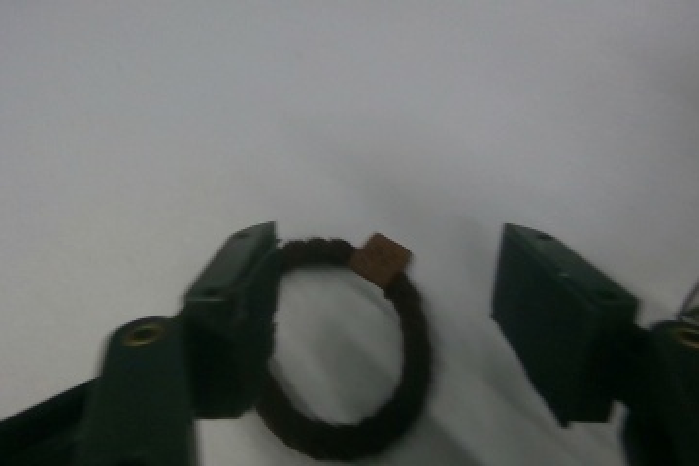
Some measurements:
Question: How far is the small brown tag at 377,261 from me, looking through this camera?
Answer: Approx. 13.1 centimetres.

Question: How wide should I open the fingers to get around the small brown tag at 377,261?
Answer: Approx. 1.3 centimetres.

